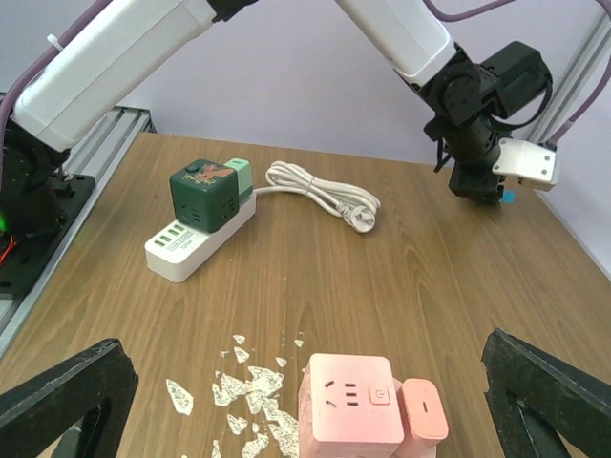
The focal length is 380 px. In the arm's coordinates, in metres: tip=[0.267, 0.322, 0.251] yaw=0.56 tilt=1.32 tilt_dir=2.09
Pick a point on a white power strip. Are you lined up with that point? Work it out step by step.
White power strip: pixel (196, 243)
Going straight down, the gripper lands: below the image
Gap right in the image ≈ -0.087 m
Gap up in the image ≈ 0.247 m
Image right, in the arm's axes = (cos(yaw), sin(yaw)) = (cos(0.56), sin(0.56)) = (0.847, 0.531)
Image up, in the arm's axes = (-sin(yaw), cos(yaw)) = (-0.531, 0.847)
Move = gap right · image right + gap up · image up = -0.087 · (0.847, 0.531) + 0.247 · (-0.531, 0.847) = (-0.205, 0.163) m
Goal = tip + move = (0.267, 0.322) + (-0.205, 0.163) = (0.062, 0.485) m
Distance to move = √((-0.205)² + 0.163²) = 0.262 m
Lined up (within 0.02 m)? 0.262 ≥ 0.02, so no
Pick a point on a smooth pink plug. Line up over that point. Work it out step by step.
Smooth pink plug: pixel (424, 410)
Going straight down, the gripper lands: below the image
Gap right in the image ≈ 0.113 m
Gap up in the image ≈ 0.066 m
Image right, in the arm's axes = (cos(yaw), sin(yaw)) = (cos(0.56), sin(0.56)) = (0.847, 0.531)
Image up, in the arm's axes = (-sin(yaw), cos(yaw)) = (-0.531, 0.847)
Move = gap right · image right + gap up · image up = 0.113 · (0.847, 0.531) + 0.066 · (-0.531, 0.847) = (0.061, 0.116) m
Goal = tip + move = (0.267, 0.322) + (0.061, 0.116) = (0.328, 0.438) m
Distance to move = √(0.061² + 0.116²) = 0.131 m
Already lined up (within 0.02 m)? 0.131 ≥ 0.02, so no
